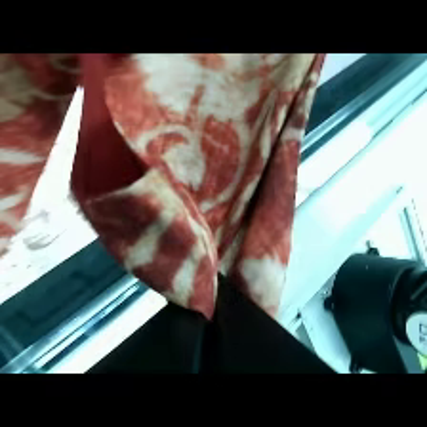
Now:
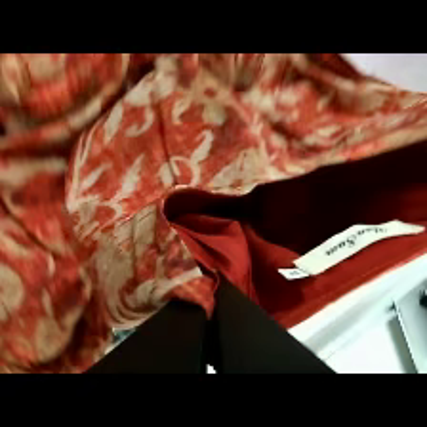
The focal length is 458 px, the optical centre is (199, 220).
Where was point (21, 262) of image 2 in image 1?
out of view
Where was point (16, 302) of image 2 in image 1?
out of view
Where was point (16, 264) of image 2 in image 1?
out of view
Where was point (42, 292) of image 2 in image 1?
out of view
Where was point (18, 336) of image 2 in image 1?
out of view
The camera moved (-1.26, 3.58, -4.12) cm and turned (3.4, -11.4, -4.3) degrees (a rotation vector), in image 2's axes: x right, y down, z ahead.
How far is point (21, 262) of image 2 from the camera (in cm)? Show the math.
In image 1: out of view, so can't triangulate
Depth by eye ≈ 30.0 cm
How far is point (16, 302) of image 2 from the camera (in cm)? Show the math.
In image 1: out of view, so can't triangulate
Depth by eye ≈ 30.8 cm
